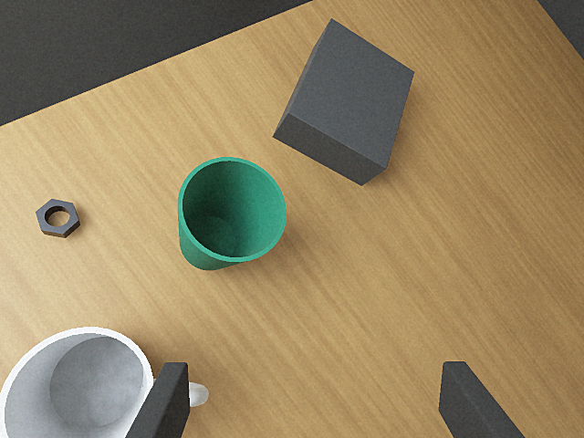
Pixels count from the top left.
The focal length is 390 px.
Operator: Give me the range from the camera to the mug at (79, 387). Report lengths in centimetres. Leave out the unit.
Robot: 27.8
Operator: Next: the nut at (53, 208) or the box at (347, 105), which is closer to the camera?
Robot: nut
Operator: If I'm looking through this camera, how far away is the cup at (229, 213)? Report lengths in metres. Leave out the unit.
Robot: 0.340
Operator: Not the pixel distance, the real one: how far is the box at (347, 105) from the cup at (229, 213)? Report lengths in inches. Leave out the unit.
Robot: 6.4
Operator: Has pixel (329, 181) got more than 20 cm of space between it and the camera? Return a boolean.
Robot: true
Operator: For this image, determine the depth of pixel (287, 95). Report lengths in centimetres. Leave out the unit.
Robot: 42.5
